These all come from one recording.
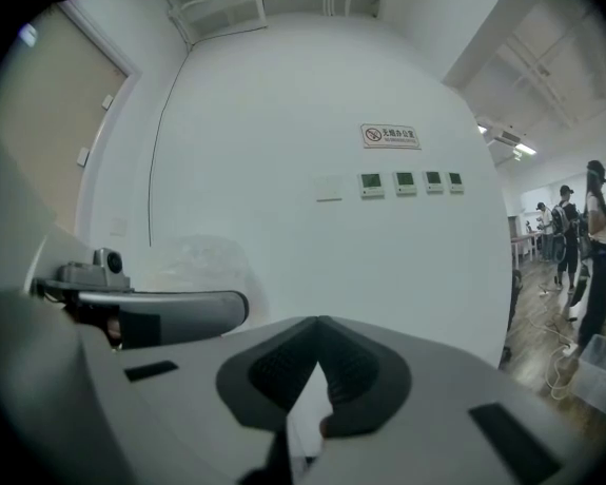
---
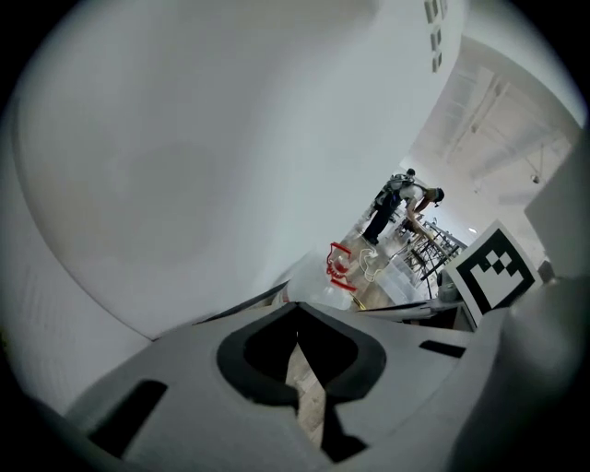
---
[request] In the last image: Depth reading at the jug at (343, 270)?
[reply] about 500 mm
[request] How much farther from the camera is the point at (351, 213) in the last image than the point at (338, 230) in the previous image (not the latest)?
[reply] 209 mm
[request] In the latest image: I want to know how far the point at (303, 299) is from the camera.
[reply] about 523 mm
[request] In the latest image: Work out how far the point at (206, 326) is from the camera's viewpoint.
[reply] about 65 mm
